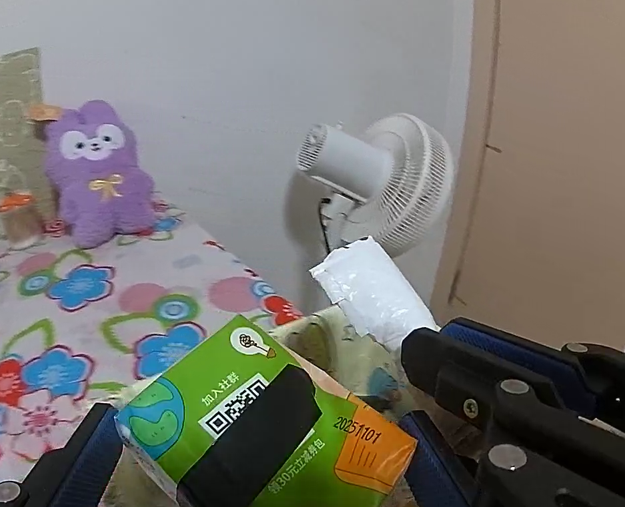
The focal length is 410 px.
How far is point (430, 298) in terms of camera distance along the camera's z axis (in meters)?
1.434

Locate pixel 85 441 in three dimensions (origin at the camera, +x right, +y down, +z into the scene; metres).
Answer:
(-0.055, 0.046, 0.082)

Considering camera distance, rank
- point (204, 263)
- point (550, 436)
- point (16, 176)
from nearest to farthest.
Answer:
point (550, 436) < point (204, 263) < point (16, 176)

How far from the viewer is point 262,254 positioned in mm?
903

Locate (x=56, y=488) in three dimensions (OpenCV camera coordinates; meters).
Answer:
(-0.052, 0.048, 0.063)

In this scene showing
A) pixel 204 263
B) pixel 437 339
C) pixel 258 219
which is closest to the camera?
pixel 437 339

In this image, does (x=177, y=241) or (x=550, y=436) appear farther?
(x=177, y=241)

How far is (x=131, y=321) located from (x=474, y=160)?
1.068 meters

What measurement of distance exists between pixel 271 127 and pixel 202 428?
29.36 inches

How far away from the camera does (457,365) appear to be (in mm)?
106

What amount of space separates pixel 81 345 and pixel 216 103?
50.6 cm

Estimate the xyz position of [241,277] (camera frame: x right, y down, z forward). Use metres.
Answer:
(-0.077, 0.026, 0.446)

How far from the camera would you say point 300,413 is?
108 millimetres

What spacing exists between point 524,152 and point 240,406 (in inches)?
43.69

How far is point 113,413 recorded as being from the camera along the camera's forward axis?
0.098 meters

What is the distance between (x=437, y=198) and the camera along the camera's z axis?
679 mm

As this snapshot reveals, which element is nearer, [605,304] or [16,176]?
[16,176]

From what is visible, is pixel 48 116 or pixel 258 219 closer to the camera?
pixel 48 116

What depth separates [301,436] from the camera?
103 millimetres

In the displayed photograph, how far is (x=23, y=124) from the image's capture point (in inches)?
19.06

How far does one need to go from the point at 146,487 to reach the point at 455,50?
3.923ft

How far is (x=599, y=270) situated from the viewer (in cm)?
86.8

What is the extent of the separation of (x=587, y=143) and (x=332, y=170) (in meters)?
0.668
